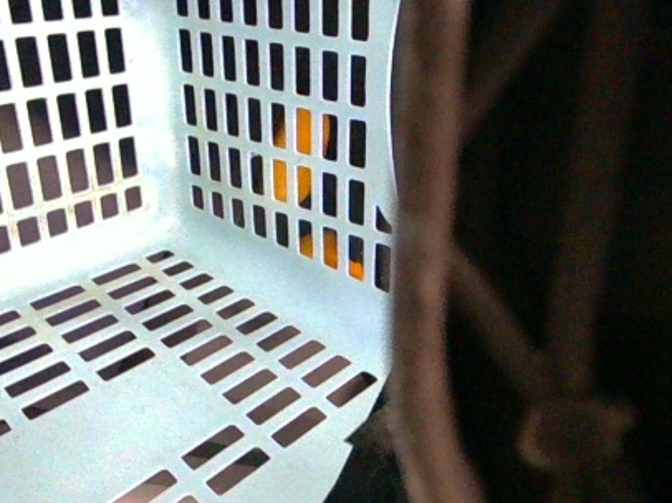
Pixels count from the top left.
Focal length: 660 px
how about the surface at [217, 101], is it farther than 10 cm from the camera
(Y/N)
Y
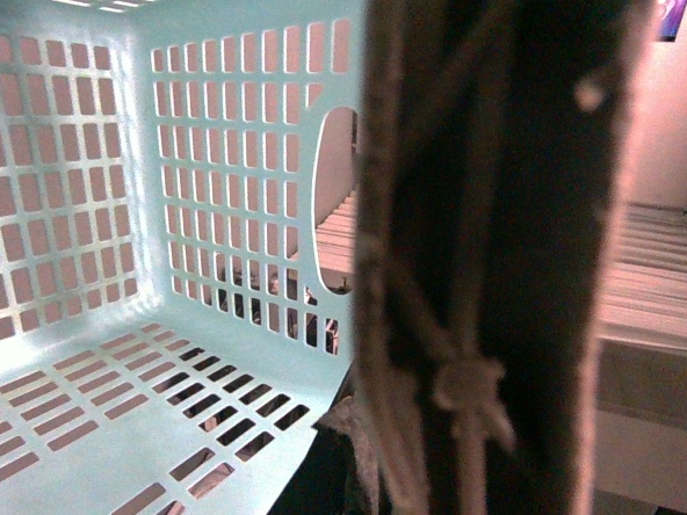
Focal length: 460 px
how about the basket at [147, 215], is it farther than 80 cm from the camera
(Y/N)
N
